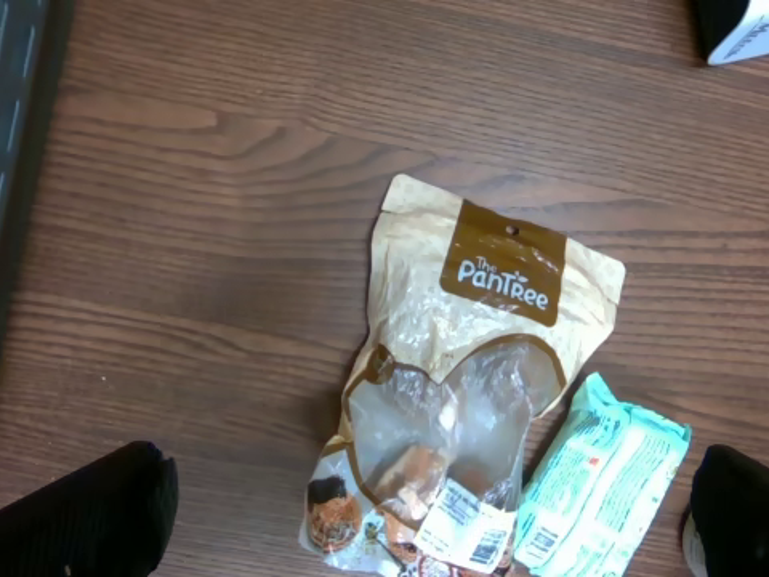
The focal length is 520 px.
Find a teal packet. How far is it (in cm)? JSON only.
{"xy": [596, 489], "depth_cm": 30.3}
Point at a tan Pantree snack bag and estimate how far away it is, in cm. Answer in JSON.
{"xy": [492, 297], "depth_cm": 28.5}
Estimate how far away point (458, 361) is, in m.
0.282
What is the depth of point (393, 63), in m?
0.313
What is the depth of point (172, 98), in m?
0.302
